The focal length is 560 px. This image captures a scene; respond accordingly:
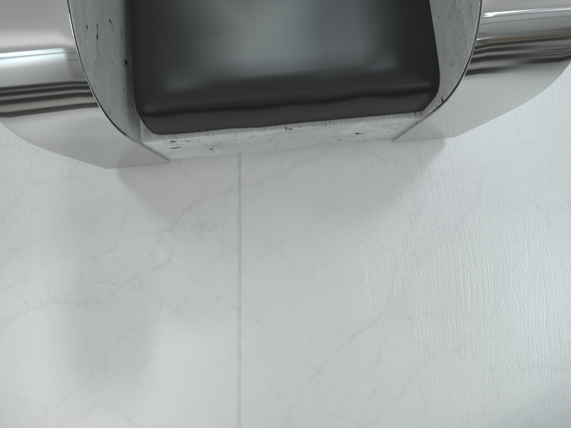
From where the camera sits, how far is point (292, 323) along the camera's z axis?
133cm

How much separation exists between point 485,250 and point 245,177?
1.96 ft

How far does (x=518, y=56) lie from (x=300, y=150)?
2.10ft

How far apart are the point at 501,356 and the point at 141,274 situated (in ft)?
2.87

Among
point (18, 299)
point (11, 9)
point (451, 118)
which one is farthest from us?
point (18, 299)

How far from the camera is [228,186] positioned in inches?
52.4

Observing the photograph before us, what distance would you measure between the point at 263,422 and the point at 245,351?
17 cm

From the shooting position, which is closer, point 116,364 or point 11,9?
point 11,9

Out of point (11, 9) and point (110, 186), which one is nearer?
point (11, 9)

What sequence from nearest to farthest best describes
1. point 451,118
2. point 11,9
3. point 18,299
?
1. point 11,9
2. point 451,118
3. point 18,299

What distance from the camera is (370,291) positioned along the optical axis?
1.33m

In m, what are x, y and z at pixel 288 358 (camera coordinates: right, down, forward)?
(0.01, 0.34, 1.33)

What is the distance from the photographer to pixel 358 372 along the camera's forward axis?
133cm

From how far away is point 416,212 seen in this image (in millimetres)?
1337

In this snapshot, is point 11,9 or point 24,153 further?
point 24,153

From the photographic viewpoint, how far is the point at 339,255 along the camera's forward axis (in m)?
1.33

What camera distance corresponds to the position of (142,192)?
52.3 inches

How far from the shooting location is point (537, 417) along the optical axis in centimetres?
134

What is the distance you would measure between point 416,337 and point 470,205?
34 cm

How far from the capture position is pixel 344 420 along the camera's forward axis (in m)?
1.33

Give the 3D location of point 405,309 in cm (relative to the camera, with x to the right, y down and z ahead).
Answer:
(29, 23, 133)

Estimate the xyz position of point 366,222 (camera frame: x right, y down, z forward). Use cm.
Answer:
(19, 2, 133)

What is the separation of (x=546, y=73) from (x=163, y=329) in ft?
3.18
